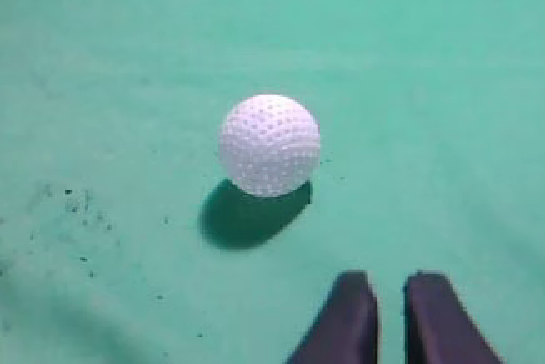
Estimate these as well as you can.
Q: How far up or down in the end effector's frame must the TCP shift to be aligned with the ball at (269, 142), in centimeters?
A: 7 centimetres down
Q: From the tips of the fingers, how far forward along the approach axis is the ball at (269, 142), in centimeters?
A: 17 centimetres
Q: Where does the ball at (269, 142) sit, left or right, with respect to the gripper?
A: left
